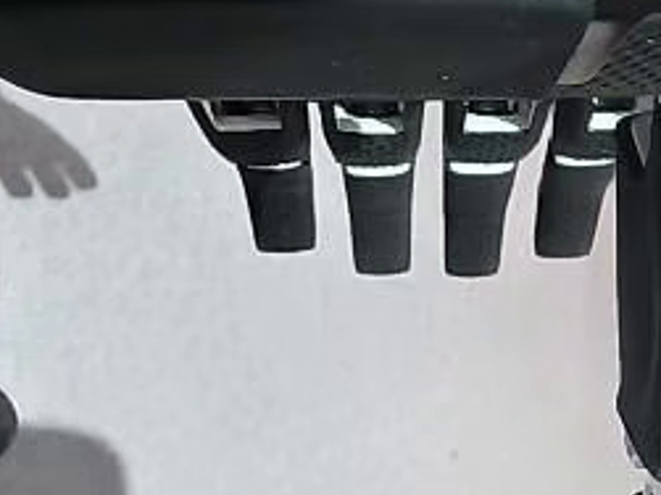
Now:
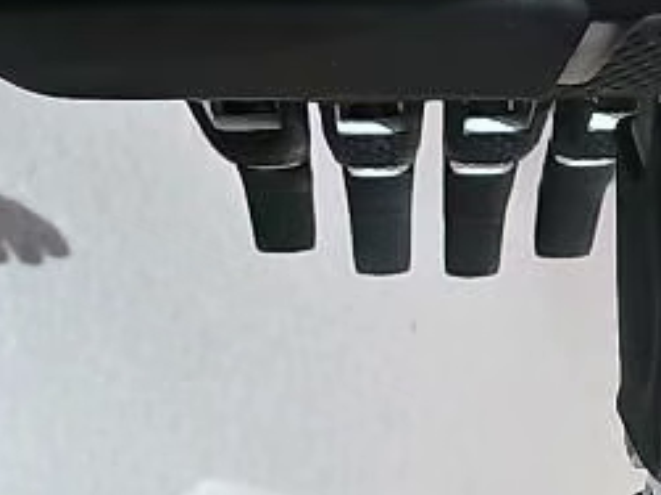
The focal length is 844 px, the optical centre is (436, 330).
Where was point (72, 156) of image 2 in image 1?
[214, 203]
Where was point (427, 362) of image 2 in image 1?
[456, 494]
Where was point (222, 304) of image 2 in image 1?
[294, 379]
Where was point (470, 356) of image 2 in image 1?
out of view
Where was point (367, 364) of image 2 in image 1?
[401, 478]
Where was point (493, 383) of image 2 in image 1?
out of view
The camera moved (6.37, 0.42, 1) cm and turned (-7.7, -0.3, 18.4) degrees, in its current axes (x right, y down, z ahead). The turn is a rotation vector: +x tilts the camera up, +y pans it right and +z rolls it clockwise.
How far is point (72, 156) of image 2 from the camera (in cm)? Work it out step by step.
Same point in image 1: (214, 203)
Lens distortion: small
Corrected for the turn = (214, 203) rotated by (7.7, 0.3, -18.4) degrees = (166, 165)
Shift in x = 166 - 72 = 94 px
Pixels from centre = 166 - 436 = -270 px
Depth = (focal length * move right - pixels from centre * move ahead) / shift = (844 * 6.37 - (-270) * 1) / 94 = (5376.28 - (-270)) / 94 = 5646.28 / 94 = 60.1 cm
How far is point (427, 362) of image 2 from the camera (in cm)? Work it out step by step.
Same point in image 1: (456, 494)
Lens distortion: small
Corrected for the turn = (456, 494) rotated by (7.7, 0.3, -18.4) degrees = (492, 365)
Shift in x = 492 - 427 = 65 px
Pixels from centre = 492 - 436 = 56 px
Depth = (focal length * move right - pixels from centre * move ahead) / shift = (844 * 6.37 - 56 * 1) / 65 = (5376.28 - 56) / 65 = 5320.28 / 65 = 81.9 cm
